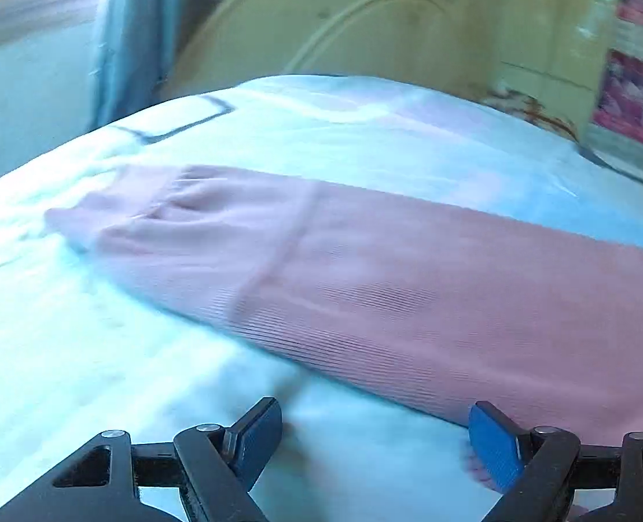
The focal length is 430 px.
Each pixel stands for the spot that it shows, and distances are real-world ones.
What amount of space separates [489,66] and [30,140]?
6.348 feet

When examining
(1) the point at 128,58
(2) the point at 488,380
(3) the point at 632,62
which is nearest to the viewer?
(2) the point at 488,380

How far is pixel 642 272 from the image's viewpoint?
0.198 meters

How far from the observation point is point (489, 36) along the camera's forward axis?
1.741m

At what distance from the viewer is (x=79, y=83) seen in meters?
0.511

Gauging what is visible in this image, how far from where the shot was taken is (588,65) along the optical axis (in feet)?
5.815

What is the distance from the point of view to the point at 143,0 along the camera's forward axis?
46.8cm

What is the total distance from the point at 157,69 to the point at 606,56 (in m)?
2.144

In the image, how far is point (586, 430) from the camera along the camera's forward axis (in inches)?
4.83

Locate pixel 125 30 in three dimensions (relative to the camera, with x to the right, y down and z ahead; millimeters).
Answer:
(-261, -302, 467)

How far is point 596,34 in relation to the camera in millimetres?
1670

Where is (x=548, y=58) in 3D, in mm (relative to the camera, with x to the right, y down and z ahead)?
(1131, -1097, 1877)

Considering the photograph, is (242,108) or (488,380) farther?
(242,108)

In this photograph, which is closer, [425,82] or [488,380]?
[488,380]

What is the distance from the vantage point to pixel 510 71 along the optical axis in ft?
6.652

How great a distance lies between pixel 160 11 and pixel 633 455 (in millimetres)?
652

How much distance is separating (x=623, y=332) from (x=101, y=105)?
642 millimetres

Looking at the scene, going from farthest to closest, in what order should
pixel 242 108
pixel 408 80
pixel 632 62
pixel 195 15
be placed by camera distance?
pixel 632 62 > pixel 408 80 > pixel 195 15 > pixel 242 108

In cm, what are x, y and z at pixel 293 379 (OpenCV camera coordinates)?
(-1.0, 4.0, 14.6)

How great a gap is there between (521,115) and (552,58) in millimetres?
919

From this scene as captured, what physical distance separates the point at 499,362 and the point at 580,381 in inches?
1.36

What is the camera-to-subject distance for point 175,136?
304 mm

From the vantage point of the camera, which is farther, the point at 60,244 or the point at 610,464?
the point at 60,244
